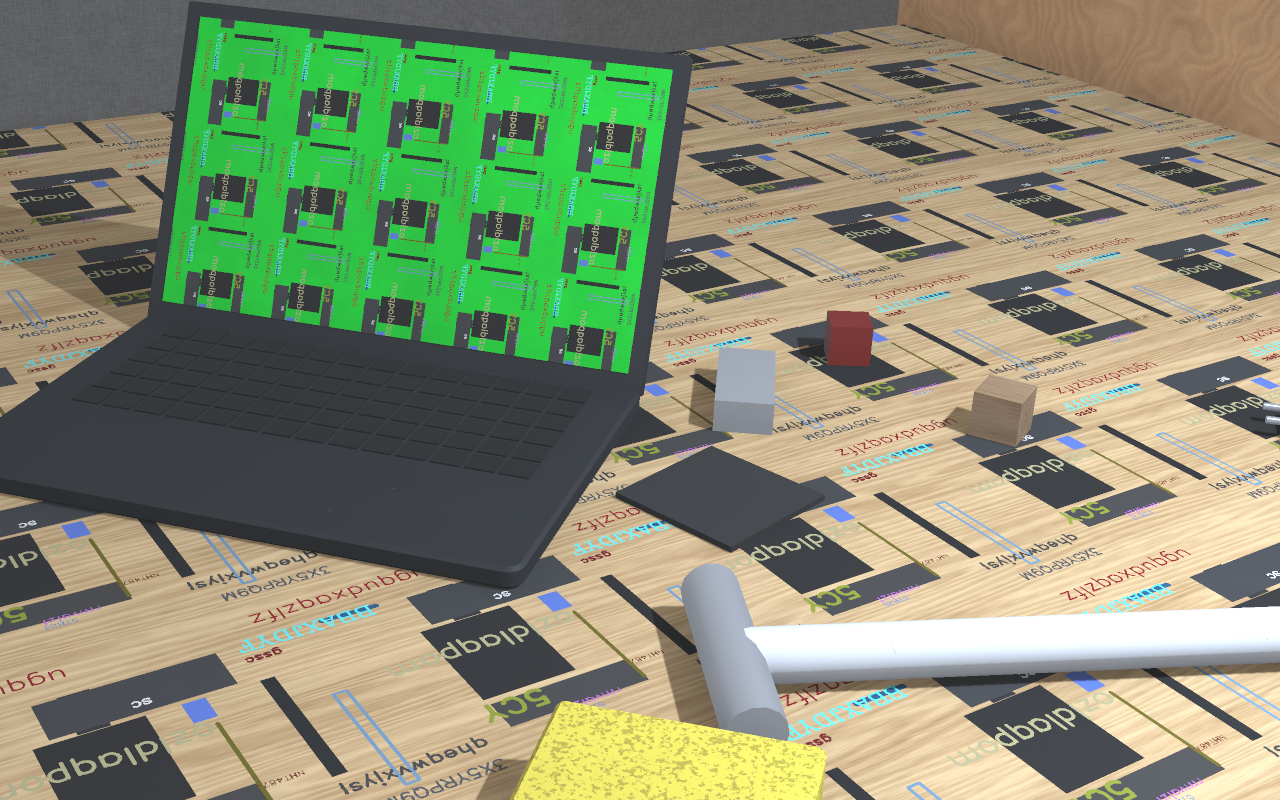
Does the gap between the lens and the cube at (848, 338) exceed 90 inches? (Y/N) N
how about the tile at (720, 498), is it farther than 22 inches from the camera
(Y/N) Y
How far away does the laptop at (379, 295) sit from the point where this was shot? Use inches. Reply in plain English. The laptop at (379, 295) is at a depth of 39.2 inches.
How far does the camera sit from the spot at (699, 501)? Use inches. Reply in plain English. In camera coordinates, the spot at (699, 501) has a depth of 34.0 inches.
